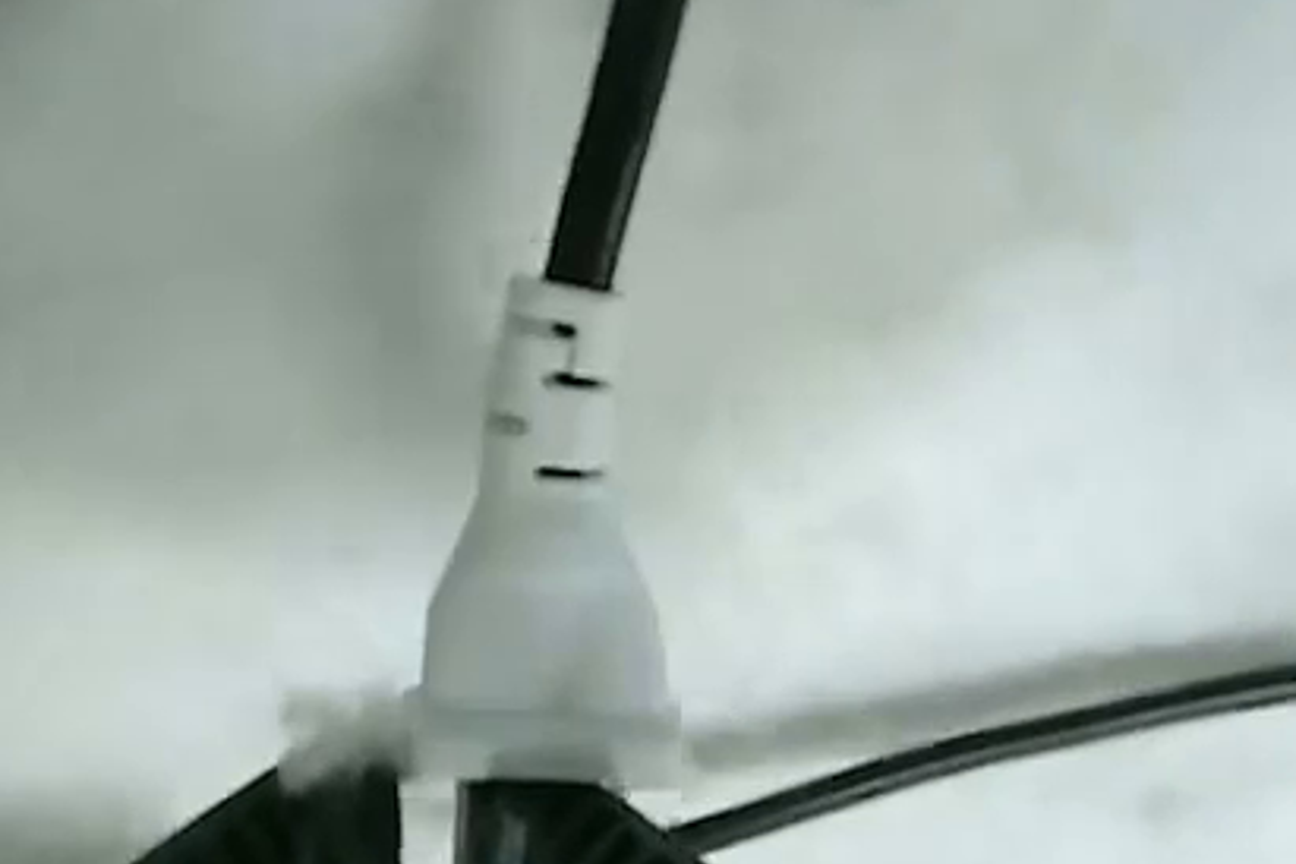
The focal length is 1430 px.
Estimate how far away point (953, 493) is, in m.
0.14
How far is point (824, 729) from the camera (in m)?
0.15
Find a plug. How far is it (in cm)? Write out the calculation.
Pixel: (547, 673)
Edges: (545, 282), (545, 777)
Size in the image = 777 - 282 = 495 px
True size: about 4.2 cm
Depth = focal length * true size / size in the image = 1430 * 4.2 / 495 = 12.1 cm
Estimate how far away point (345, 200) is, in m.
0.13
